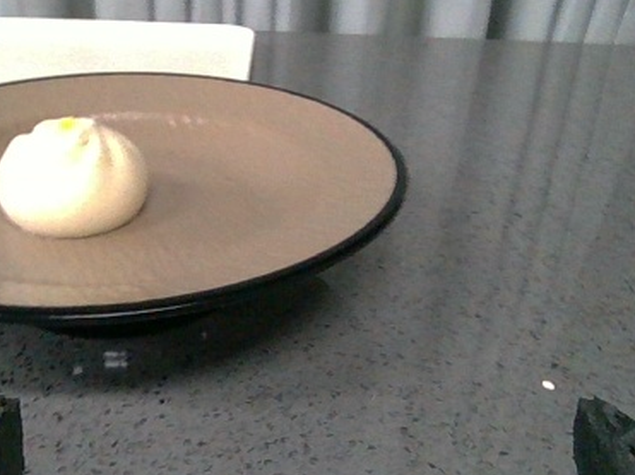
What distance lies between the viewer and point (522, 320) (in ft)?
0.88

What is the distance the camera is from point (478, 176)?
1.284ft

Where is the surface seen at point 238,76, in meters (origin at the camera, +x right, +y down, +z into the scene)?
(-0.060, -0.123, 0.519)

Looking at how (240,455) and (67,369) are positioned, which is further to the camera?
(67,369)

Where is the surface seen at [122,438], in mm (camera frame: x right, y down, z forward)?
(-57, 59, 192)

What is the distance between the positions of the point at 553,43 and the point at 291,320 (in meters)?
0.56

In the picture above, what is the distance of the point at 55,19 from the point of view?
2.079ft

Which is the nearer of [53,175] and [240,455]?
[240,455]

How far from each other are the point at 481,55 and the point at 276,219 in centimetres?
44.6

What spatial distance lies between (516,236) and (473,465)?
0.510ft

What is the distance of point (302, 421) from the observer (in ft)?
0.68

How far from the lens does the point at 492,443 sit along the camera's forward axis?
0.21 metres

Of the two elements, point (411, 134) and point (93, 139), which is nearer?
point (93, 139)

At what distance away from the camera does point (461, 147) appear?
43.1 cm

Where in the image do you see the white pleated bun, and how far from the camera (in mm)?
[72,180], 236 mm

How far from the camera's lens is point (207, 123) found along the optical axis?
13.00 inches

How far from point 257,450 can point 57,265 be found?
0.10 meters

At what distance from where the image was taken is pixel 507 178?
1.285 feet
